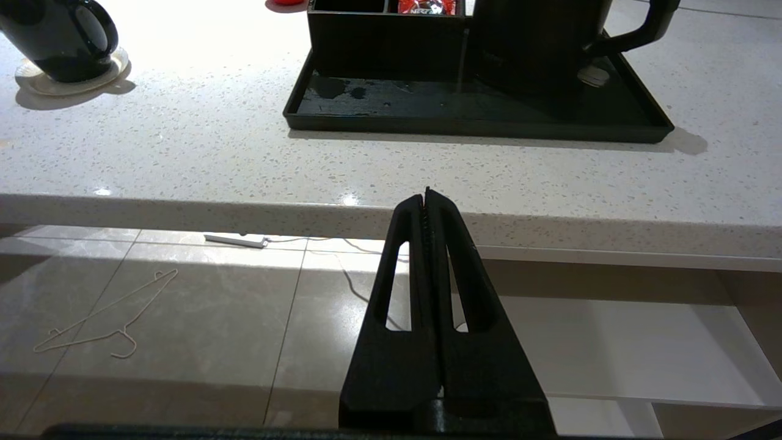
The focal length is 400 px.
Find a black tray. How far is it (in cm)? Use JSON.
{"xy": [476, 120], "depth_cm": 34.5}
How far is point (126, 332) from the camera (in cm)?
108.6
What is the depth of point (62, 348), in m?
1.06
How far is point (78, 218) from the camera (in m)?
0.31
